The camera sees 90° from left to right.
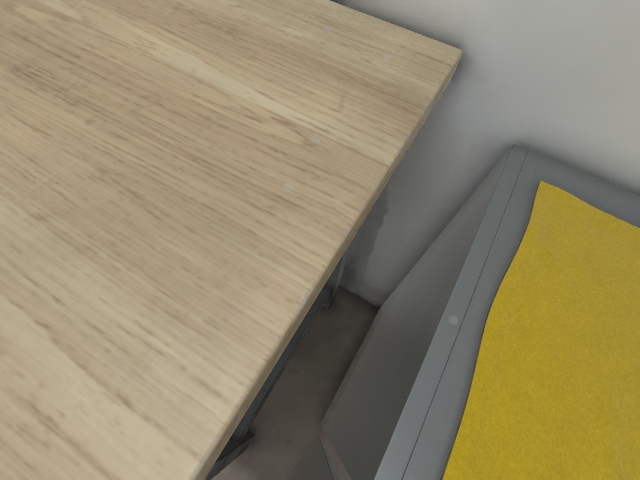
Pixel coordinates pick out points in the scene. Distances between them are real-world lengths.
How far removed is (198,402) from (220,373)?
0.060 feet

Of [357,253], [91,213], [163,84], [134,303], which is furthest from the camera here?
[357,253]

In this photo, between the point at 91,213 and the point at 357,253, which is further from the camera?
the point at 357,253

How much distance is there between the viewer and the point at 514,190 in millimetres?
356

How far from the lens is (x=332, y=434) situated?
57.3 cm

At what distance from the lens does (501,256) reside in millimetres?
319

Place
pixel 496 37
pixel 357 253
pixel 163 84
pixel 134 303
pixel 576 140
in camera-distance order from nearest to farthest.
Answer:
1. pixel 134 303
2. pixel 163 84
3. pixel 496 37
4. pixel 576 140
5. pixel 357 253

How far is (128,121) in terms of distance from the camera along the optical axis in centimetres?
27.3

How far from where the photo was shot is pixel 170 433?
0.174m

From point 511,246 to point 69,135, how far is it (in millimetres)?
416

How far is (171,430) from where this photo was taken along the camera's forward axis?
0.175m

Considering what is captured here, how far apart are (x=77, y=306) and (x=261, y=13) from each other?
1.108ft

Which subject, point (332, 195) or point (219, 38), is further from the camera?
point (219, 38)

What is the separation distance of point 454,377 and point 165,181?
28.2 cm

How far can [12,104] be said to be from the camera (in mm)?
277

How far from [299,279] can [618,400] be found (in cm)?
28.0

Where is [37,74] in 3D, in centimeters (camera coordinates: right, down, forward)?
(-26.0, -15.2, 29.4)

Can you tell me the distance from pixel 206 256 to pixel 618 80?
391 mm

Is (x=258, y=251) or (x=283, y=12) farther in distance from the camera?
(x=283, y=12)

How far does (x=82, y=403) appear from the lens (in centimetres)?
17.9

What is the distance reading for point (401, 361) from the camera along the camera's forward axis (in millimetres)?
350

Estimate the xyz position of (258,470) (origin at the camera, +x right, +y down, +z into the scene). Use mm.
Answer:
(-171, 640, 888)

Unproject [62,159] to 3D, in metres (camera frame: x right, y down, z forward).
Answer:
(-0.203, -0.064, 0.253)
